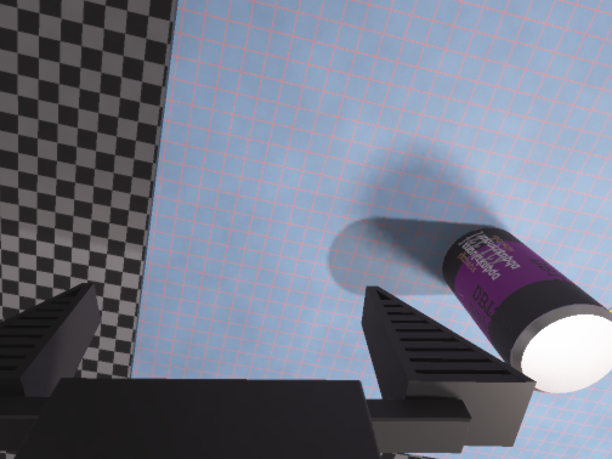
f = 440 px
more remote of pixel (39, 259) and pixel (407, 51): Pixel (39, 259)
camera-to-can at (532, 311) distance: 27.2 cm
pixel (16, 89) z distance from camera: 114.5 cm
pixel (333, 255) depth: 37.1 cm
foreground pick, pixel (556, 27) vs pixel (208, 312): Pixel (556, 27)
